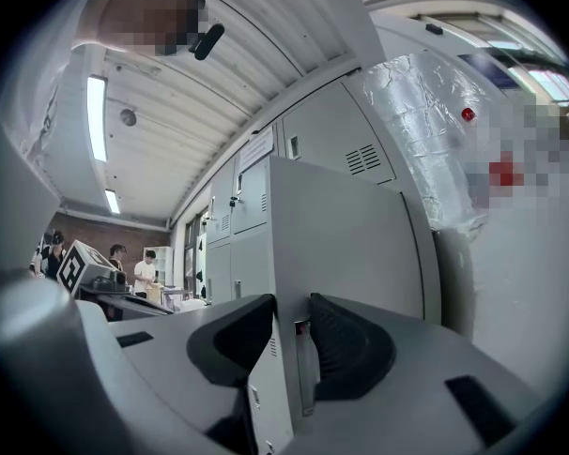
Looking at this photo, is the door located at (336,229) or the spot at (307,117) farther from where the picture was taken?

the spot at (307,117)

